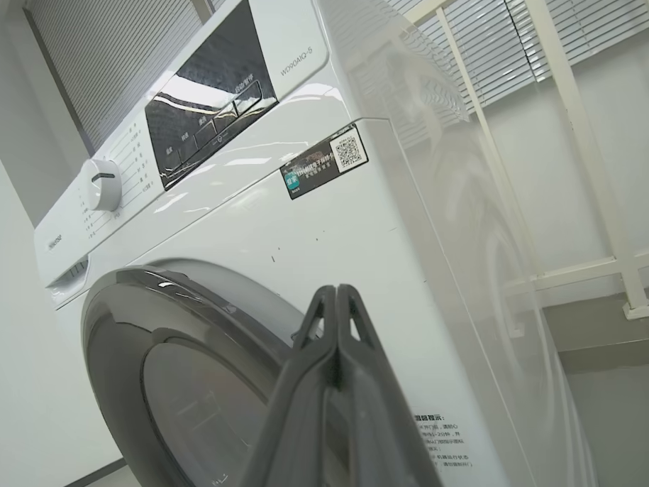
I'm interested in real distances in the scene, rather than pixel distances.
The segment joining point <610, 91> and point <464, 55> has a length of 0.37 meters.
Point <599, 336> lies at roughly 0.88 meters from the camera.
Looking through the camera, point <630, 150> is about 0.84 meters away.
